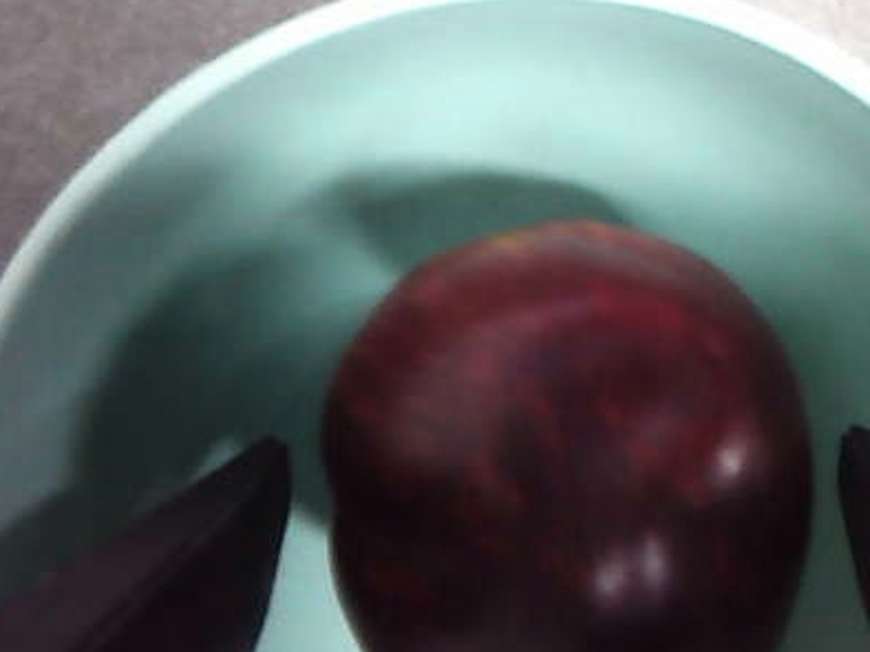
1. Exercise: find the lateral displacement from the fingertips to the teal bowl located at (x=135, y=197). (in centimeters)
left 4.6
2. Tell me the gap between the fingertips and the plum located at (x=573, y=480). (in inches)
1.1
